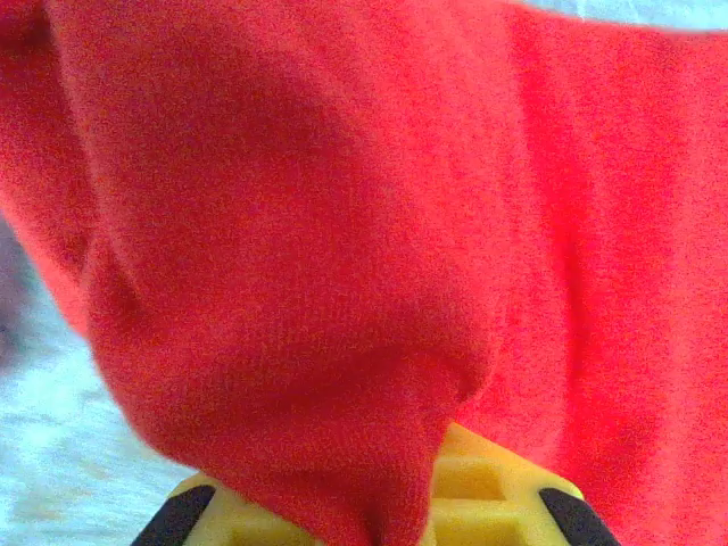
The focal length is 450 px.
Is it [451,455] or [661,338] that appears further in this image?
[661,338]

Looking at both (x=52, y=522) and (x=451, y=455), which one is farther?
(x=52, y=522)

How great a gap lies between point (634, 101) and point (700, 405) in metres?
0.131

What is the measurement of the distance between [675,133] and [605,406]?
4.62 inches

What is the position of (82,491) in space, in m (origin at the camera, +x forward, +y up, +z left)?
(0.180, -0.089, 0.117)

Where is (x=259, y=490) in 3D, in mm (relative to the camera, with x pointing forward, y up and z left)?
(62, -30, 15)

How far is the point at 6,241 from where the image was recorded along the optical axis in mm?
176

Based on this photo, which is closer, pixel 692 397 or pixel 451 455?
pixel 451 455

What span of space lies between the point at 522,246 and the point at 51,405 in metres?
0.203

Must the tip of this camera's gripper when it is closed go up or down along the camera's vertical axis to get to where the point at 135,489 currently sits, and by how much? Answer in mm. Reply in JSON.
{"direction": "down", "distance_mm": 53}

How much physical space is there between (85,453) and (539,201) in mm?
212

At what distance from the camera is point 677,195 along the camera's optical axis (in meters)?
0.184

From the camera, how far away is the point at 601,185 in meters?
0.183

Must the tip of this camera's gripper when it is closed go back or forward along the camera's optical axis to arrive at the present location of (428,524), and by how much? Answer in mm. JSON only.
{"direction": "back", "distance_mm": 36}

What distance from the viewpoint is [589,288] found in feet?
0.602

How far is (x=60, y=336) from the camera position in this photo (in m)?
0.184

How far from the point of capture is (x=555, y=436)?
187 millimetres

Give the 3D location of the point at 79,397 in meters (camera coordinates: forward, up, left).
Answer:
(0.183, -0.051, 0.120)

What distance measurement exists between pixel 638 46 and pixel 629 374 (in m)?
0.138

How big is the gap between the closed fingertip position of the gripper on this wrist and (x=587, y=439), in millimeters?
134

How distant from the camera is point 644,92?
0.608 ft

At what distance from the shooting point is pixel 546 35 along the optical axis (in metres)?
0.180

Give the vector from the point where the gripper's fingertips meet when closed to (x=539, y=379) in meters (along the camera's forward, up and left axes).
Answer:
(0.089, -0.008, -0.068)

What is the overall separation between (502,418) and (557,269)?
6.5 centimetres

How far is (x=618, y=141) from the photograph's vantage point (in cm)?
18.5
